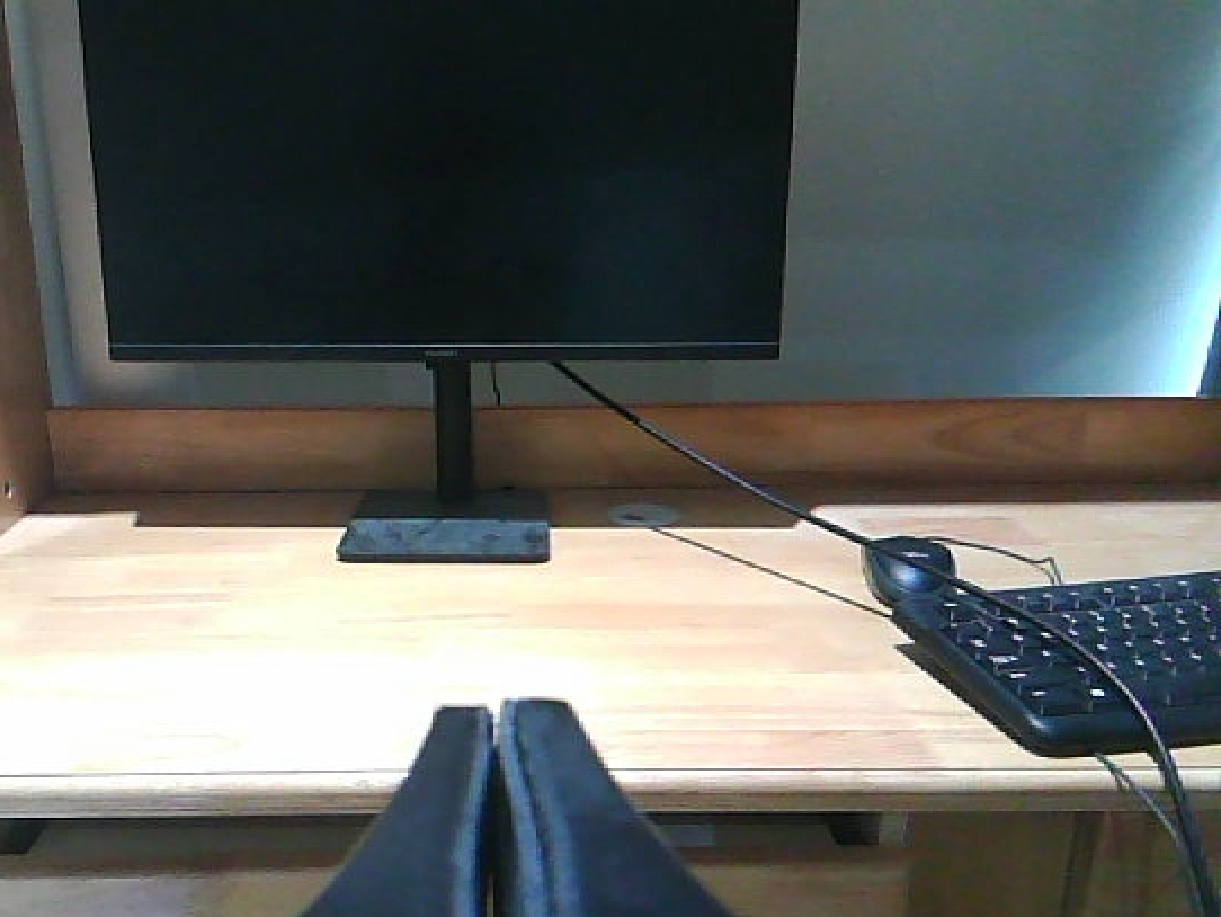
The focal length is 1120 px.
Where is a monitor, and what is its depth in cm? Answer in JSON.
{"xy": [438, 170], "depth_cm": 88.4}
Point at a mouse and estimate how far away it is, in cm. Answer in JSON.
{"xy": [906, 562], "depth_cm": 82.2}
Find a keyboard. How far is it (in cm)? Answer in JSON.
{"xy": [1152, 640], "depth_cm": 69.3}
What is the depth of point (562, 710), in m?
0.114
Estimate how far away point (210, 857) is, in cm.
63.8
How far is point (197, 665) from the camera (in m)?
0.722
